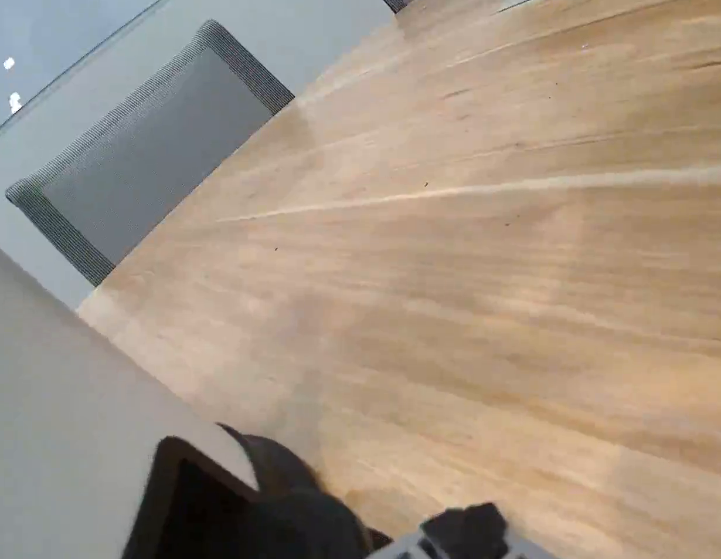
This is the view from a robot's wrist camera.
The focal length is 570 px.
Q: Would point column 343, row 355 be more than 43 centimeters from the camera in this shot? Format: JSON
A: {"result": false}
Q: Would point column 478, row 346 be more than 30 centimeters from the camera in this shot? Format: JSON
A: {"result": false}
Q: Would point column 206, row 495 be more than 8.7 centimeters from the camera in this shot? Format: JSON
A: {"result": true}
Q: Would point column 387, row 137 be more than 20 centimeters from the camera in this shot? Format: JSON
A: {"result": true}
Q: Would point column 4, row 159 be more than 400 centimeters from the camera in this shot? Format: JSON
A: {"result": false}
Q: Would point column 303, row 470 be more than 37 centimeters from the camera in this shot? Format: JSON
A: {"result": false}
